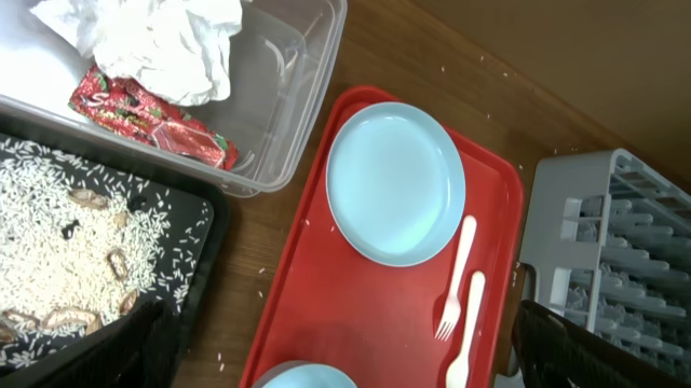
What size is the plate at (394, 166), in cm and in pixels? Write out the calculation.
True size ≈ 18.4 cm
Edge pixels: (395, 102), (395, 265)
Size in the image = 265 − 102 = 163 px
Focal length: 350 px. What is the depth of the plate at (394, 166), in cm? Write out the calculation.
Depth = focal length × true size ÷ size in the image = 350 × 18.4 ÷ 163 = 39.5 cm
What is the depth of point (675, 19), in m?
0.388
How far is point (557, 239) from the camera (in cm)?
44.8
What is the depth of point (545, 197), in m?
0.483
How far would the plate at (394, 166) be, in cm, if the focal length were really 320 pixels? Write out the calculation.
Depth = focal length × true size ÷ size in the image = 320 × 18.4 ÷ 163 = 36.1 cm
